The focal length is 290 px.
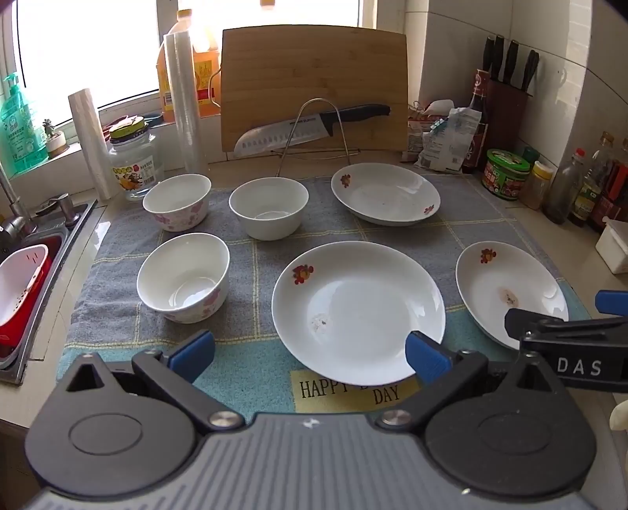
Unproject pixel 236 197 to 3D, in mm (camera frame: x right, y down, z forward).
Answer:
(-107, -96, 406)

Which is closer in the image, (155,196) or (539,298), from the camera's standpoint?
(539,298)

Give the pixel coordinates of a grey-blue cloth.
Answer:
(345, 235)

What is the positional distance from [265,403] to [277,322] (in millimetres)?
80

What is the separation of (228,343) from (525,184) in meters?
0.649

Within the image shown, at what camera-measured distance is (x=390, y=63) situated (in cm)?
45.6

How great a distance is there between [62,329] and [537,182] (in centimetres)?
88.3

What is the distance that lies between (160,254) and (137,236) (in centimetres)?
14.6

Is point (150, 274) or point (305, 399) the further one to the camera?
point (150, 274)

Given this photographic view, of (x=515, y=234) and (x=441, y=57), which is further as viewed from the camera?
(x=441, y=57)

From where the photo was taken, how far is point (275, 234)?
38.5 centimetres

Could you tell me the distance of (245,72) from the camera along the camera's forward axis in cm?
44.8

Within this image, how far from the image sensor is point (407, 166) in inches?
23.18

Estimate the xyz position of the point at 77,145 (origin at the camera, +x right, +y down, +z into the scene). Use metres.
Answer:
(-0.583, -0.295, 0.510)

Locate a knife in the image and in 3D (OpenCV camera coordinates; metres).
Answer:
[310,127], at (-0.002, -0.247, 0.494)

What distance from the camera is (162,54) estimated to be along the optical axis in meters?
0.418

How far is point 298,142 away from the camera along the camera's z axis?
508 millimetres

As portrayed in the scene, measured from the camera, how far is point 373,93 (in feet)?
1.575

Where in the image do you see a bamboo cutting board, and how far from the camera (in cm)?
(314, 86), 46.9 cm

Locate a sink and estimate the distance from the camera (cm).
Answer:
(63, 237), 42.9 cm

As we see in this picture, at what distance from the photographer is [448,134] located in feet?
1.723
